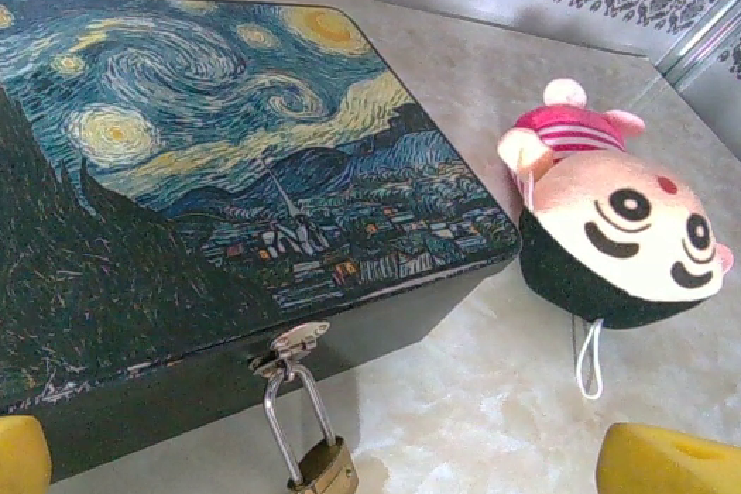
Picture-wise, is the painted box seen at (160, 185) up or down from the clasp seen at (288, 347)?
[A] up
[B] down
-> A
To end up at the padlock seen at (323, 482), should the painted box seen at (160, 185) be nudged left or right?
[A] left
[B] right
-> B
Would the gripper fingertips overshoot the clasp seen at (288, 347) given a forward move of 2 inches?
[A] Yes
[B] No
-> B
